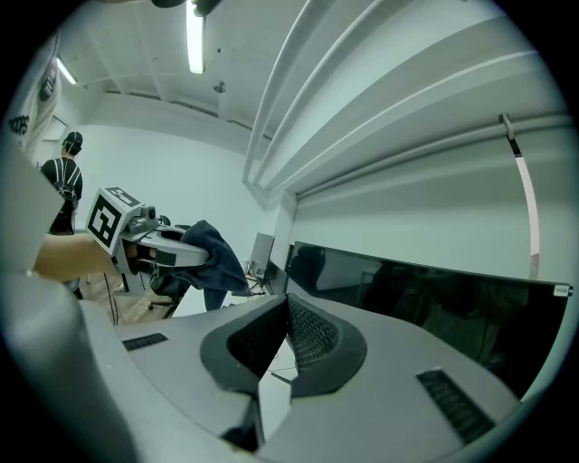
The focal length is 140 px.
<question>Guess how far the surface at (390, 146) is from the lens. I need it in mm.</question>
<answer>568</answer>
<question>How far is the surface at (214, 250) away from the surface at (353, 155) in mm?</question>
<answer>912</answer>
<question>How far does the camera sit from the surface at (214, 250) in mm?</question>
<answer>196</answer>
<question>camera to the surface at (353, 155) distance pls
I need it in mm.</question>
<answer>754</answer>
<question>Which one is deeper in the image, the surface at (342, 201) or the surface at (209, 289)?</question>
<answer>surface at (342, 201)</answer>
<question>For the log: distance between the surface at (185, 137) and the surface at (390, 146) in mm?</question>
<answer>2996</answer>
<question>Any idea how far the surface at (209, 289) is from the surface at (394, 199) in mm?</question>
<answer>829</answer>
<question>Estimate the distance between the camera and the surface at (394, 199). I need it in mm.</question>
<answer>591</answer>
